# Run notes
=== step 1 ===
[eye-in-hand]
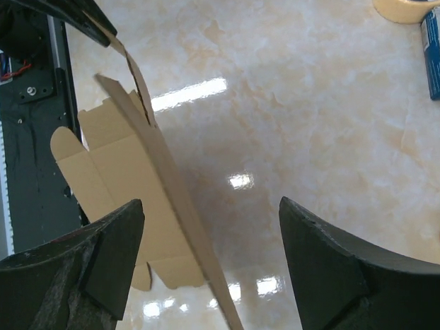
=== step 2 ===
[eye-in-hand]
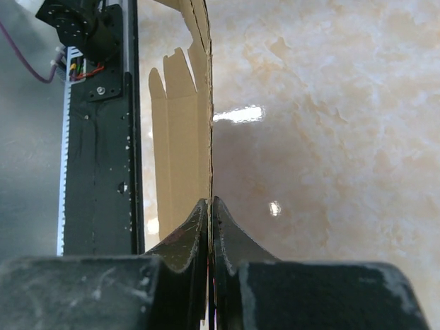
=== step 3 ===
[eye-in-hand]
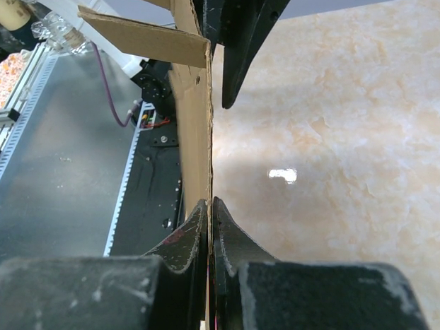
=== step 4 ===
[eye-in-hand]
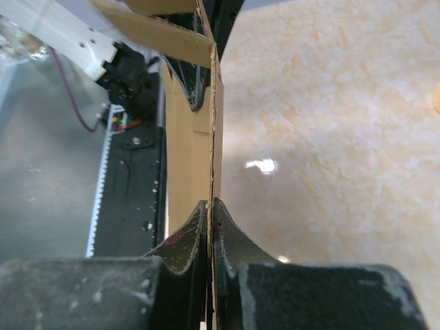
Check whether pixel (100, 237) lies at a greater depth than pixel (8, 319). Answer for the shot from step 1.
yes
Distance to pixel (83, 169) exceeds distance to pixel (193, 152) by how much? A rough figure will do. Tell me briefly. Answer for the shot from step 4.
311mm.
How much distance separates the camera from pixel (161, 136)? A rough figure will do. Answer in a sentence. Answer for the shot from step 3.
I'd estimate 589mm.
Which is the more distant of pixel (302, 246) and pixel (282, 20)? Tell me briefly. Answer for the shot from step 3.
pixel (282, 20)
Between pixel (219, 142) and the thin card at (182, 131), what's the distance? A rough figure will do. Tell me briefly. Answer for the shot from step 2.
Around 62mm, point to point.
